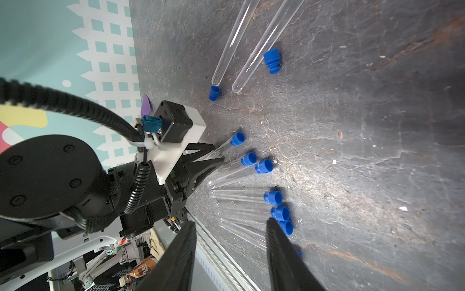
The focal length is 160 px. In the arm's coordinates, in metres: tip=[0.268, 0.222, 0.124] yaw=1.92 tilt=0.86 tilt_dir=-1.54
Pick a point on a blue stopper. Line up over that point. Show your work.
Blue stopper: at (273, 197)
Spot straight below the gripper: (311, 176)
Gap right in the picture: about -0.036 m
Gap up in the picture: about -0.034 m
Picture right, in the arm's axes = (cos(yaw), sin(yaw)) = (cos(1.92), sin(1.92)) = (-0.342, 0.940)
Picture up, in the arm's axes = (-sin(yaw), cos(yaw)) = (-0.940, -0.342)
Move = gap right * picture right + gap up * picture up = -0.036 * (-0.342, 0.940) + (-0.034) * (-0.940, -0.342) = (0.044, -0.022) m
Target = tip + move = (0.268, 0.222) + (0.044, -0.022) = (0.312, 0.200) m
Length of the move = sqrt(0.044^2 + (-0.022)^2) = 0.049 m
Already lined up (within 0.02 m)? 0.049 >= 0.02, so no
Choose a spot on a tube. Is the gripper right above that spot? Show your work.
Tube: at (265, 46)
Spot straight below the gripper: (311, 176)
Gap right in the picture: about -0.062 m
Gap up in the picture: about 0.127 m
Picture right, in the arm's axes = (cos(yaw), sin(yaw)) = (cos(1.92), sin(1.92)) = (-0.342, 0.940)
Picture up, in the arm's axes = (-sin(yaw), cos(yaw)) = (-0.940, -0.342)
Move = gap right * picture right + gap up * picture up = -0.062 * (-0.342, 0.940) + 0.127 * (-0.940, -0.342) = (-0.098, -0.102) m
Target = tip + move = (0.268, 0.222) + (-0.098, -0.102) = (0.170, 0.120) m
Length of the move = sqrt((-0.098)^2 + (-0.102)^2) = 0.141 m
Lined up (within 0.02 m)? 0.141 >= 0.02, so no
